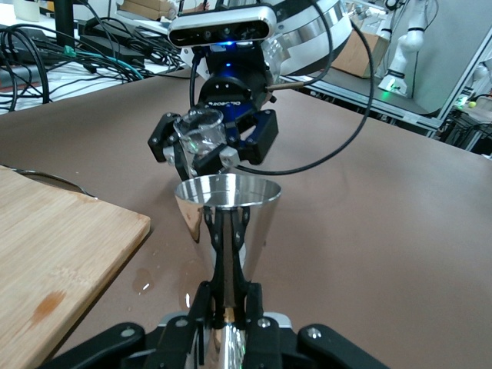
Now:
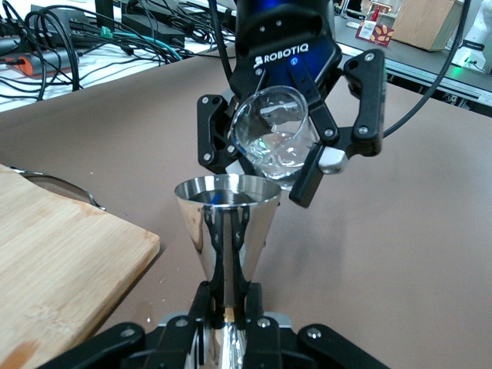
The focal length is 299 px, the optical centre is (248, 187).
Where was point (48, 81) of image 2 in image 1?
[18, 93]
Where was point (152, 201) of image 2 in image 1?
[136, 194]
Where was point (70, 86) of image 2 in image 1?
[40, 99]
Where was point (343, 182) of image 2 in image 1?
[300, 179]
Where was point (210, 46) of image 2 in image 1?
[168, 67]
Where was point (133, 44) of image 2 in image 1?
[96, 63]
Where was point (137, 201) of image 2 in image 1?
[124, 194]
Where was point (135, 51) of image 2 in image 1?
[98, 69]
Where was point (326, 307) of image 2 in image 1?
[290, 267]
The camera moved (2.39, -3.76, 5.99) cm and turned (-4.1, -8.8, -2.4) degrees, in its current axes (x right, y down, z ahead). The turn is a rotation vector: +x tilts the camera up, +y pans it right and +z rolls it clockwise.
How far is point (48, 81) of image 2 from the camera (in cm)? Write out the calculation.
Same point in image 1: (18, 93)
Lens distortion: small
With the camera's turn undone = (18, 93) rotated by (4.1, 8.8, 2.4) degrees = (83, 71)
Shift in x = 83 − 48 = 35 px
Pixels from centre = 83 − 248 = -165 px
Depth = (focal length × move right − pixels from centre × move ahead) ÷ shift = (299 × 2.39 − (-165) × 5.99) ÷ 35 = (714.61 − (-988.35)) ÷ 35 = 1702.96 ÷ 35 = 48.7 cm
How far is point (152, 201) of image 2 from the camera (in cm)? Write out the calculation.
Same point in image 1: (136, 194)
Lens distortion: small
With the camera's turn undone = (136, 194) rotated by (4.1, 8.8, 2.4) degrees = (186, 169)
Shift in x = 186 − 152 = 34 px
Pixels from centre = 186 − 248 = -62 px
Depth = (focal length × move right − pixels from centre × move ahead) ÷ shift = (299 × 2.39 − (-62) × 5.99) ÷ 34 = (714.61 − (-371.38)) ÷ 34 = 1085.99 ÷ 34 = 31.9 cm
